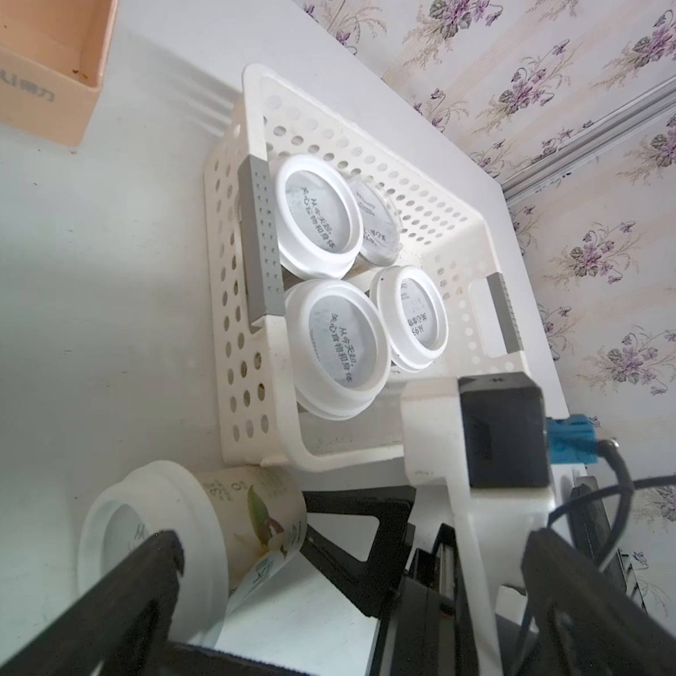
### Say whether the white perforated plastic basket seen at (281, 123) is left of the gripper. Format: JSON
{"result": true}

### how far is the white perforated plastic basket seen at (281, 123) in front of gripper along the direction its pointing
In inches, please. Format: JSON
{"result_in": 8.7}

